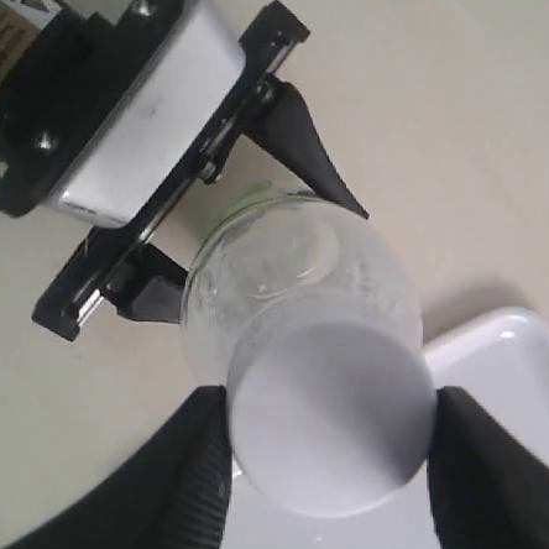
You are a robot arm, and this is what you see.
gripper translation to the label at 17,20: left 10.6 cm, up 7.8 cm and forward 12.9 cm
